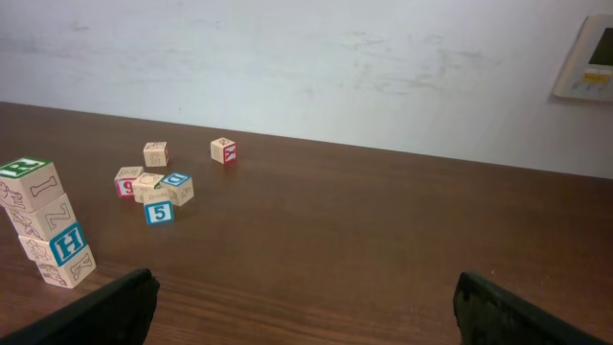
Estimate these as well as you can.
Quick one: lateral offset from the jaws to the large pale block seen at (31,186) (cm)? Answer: Compared with the fingertips, the large pale block seen at (31,186) sits off to the side by 20.8 centimetres left.
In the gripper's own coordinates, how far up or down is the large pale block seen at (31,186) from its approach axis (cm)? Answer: In the gripper frame, the vertical correction needed to align with the large pale block seen at (31,186) is 3.6 centimetres down.
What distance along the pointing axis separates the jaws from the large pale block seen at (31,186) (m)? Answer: In the gripper's forward direction, the gap from the tips to the large pale block seen at (31,186) measures 0.135 metres.
